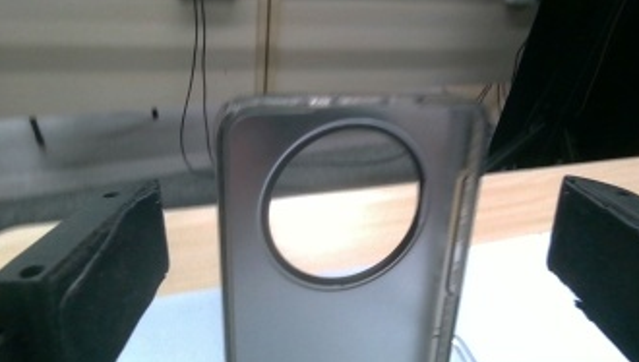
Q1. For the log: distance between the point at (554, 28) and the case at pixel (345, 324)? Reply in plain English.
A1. approx 53.9 inches

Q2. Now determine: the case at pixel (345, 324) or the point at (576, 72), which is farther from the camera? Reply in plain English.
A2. The point at (576, 72), it's more distant.

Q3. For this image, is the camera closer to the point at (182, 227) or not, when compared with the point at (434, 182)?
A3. No

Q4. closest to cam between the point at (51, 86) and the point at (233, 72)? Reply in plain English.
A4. It looks like the point at (51, 86) is nearer.

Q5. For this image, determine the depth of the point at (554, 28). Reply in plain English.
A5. Roughly 47.9 inches from the viewpoint.

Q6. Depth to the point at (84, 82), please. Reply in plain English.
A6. Approximately 45.5 inches.

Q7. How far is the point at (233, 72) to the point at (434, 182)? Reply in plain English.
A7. They're about 50.2 inches apart.

